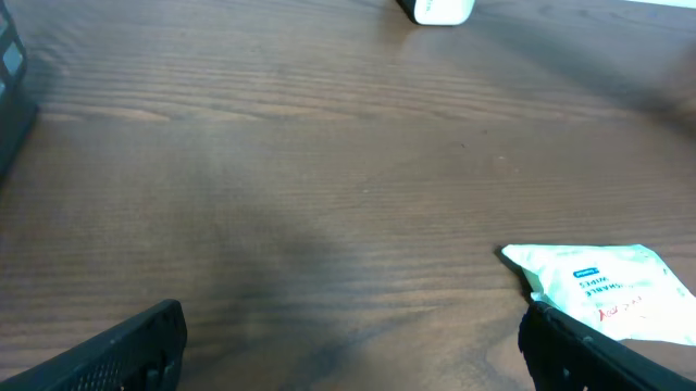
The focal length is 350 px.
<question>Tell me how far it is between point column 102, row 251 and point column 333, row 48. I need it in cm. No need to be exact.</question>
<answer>29 cm.</answer>
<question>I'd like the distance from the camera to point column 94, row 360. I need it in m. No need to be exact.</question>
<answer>0.07 m.</answer>
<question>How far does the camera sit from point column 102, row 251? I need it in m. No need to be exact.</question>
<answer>0.20 m.</answer>
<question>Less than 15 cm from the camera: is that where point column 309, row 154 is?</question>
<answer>No.</answer>
